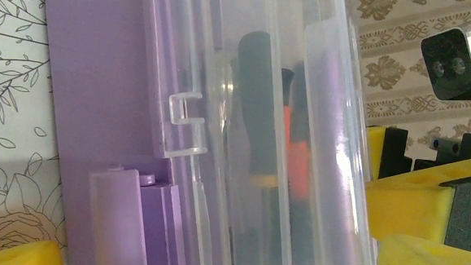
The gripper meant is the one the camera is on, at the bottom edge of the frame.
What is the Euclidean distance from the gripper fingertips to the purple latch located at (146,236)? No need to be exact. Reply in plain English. The gap is 0.03 metres.
